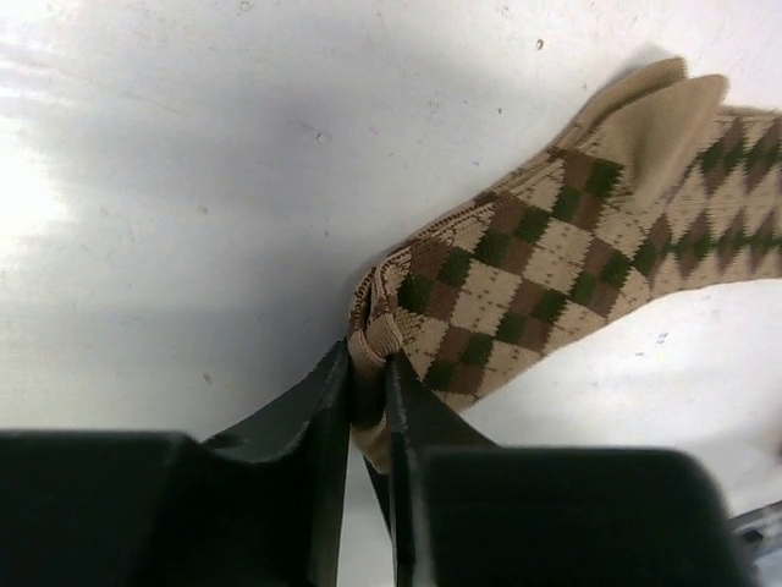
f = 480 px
With 0.04 m more along my pointing direction, would I still be short of the argyle sock? Return a boolean.

True

The argyle sock on the left side of the tool? Return a boolean.

False

